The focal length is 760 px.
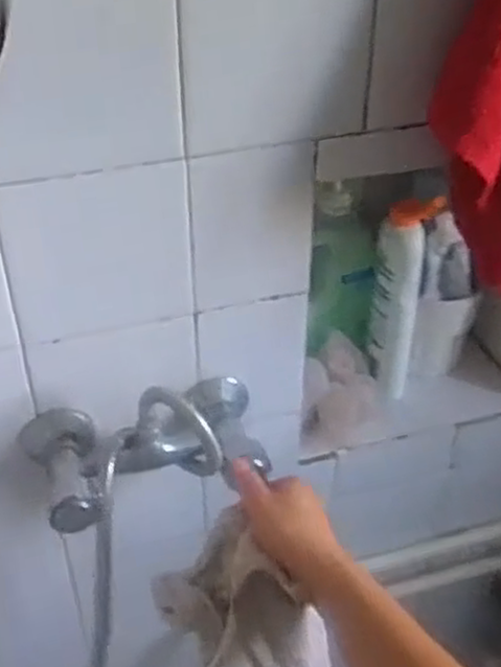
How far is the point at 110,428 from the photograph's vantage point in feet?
2.29

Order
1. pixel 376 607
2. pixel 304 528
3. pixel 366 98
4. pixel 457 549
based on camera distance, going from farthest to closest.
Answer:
pixel 457 549, pixel 366 98, pixel 304 528, pixel 376 607

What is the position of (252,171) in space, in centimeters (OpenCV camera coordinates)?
(0.1, -12.9, 59.8)

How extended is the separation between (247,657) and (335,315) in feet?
1.32

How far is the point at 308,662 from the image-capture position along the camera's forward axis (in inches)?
22.03

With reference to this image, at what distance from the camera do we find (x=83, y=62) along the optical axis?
0.52 metres

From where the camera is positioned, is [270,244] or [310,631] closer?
[310,631]

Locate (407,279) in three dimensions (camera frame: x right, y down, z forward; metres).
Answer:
(0.161, -0.057, 0.797)

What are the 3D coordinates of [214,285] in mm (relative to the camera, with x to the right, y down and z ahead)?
(-31, -42, 655)

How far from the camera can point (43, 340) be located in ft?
2.07

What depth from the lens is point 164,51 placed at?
526mm

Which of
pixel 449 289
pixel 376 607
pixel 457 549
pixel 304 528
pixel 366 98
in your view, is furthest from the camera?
pixel 457 549

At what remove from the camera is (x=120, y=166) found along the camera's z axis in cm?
56.9

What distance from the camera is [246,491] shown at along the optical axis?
599mm

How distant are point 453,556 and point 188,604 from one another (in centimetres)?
52.4

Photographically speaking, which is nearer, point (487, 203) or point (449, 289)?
point (487, 203)

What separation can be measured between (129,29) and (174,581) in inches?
16.59

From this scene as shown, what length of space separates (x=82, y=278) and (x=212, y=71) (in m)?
0.20

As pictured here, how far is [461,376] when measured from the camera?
938 mm

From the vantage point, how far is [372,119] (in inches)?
23.99

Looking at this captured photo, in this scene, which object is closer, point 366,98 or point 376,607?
point 376,607

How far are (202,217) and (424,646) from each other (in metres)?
0.34

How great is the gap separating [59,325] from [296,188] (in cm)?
22.7
